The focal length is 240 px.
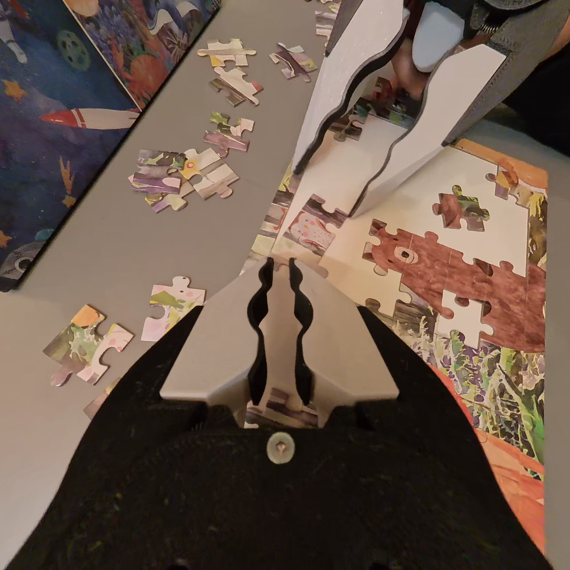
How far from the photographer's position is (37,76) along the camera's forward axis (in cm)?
12.5

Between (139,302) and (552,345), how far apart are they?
0.282 meters

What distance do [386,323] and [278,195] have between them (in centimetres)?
11.9

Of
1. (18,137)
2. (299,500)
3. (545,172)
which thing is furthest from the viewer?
(545,172)

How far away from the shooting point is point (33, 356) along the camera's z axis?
131mm

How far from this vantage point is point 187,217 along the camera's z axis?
0.540 feet

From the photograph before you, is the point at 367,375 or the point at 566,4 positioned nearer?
the point at 367,375

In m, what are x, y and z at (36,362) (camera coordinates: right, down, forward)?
(-0.135, 0.042, 0.130)

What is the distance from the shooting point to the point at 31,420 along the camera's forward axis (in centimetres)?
12.3

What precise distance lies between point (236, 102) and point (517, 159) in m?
0.255

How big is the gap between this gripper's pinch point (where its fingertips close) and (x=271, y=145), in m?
0.104

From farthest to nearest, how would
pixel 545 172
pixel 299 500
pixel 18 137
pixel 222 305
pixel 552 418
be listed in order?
pixel 545 172 > pixel 552 418 > pixel 18 137 > pixel 222 305 > pixel 299 500

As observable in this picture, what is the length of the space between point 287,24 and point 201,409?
13.03 inches

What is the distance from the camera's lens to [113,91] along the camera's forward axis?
15.9 centimetres

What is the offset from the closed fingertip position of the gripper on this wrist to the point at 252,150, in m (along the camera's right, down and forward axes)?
(-0.025, -0.090, 0.034)

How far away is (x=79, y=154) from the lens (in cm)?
15.0

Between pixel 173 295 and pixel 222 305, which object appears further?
pixel 173 295

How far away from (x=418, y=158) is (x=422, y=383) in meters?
0.132

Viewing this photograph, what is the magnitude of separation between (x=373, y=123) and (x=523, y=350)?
211 millimetres

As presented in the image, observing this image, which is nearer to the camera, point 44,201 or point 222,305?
point 222,305

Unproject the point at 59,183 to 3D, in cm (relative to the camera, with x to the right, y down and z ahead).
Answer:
(-13.6, -6.1, 14.4)

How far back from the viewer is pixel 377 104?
21.6cm

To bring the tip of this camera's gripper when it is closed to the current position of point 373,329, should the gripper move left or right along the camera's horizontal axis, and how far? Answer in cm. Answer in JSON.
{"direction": "right", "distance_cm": 3.1}

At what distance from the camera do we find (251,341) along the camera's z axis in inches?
3.15

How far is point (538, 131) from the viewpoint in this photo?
22.2cm

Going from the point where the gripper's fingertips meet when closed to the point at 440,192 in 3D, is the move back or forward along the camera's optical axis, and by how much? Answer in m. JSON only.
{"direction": "forward", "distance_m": 0.044}

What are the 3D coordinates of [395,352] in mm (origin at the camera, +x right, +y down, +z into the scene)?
(35, 22, 77)
